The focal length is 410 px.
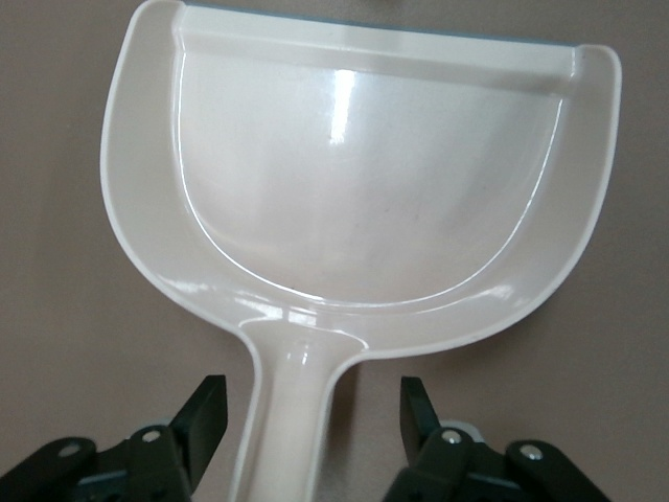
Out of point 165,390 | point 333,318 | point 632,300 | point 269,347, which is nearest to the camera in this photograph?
point 269,347

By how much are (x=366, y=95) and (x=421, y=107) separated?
1.11 inches

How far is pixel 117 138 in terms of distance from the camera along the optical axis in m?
0.183

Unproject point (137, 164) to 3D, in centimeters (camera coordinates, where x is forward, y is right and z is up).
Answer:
(18.8, -9.4, 4.2)

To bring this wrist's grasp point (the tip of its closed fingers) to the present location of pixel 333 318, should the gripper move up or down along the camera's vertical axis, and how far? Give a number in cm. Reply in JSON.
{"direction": "up", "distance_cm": 3.4}

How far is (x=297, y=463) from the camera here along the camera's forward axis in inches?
5.47

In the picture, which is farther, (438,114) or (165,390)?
(165,390)

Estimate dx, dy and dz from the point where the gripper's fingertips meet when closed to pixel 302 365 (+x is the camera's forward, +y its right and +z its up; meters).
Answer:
(-0.012, -0.003, 0.021)

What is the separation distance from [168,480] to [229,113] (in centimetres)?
17.3

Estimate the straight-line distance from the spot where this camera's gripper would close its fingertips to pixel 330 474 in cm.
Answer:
7.1

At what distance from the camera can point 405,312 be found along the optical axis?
0.183m

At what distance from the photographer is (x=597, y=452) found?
0.200 meters

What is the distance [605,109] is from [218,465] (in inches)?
10.18

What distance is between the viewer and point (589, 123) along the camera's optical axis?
0.597 ft

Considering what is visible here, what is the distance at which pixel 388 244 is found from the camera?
0.641ft

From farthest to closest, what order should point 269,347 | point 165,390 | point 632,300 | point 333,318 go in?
point 165,390
point 632,300
point 333,318
point 269,347

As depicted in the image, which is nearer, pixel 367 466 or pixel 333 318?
pixel 333 318

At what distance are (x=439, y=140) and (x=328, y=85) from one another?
63mm

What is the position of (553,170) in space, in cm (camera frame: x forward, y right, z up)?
(18.8, 10.1, 3.9)

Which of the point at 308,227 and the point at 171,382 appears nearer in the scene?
the point at 308,227

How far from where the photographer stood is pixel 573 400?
0.202m

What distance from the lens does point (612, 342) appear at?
20.1 cm

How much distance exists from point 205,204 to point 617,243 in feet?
0.683

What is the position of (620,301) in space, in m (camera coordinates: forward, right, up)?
(0.202, 0.142, -0.023)

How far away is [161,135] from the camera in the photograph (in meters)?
0.203

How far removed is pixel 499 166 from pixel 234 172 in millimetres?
130

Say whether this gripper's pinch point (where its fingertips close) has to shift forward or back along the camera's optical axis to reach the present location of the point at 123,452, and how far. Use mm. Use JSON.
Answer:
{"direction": "back", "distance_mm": 56}
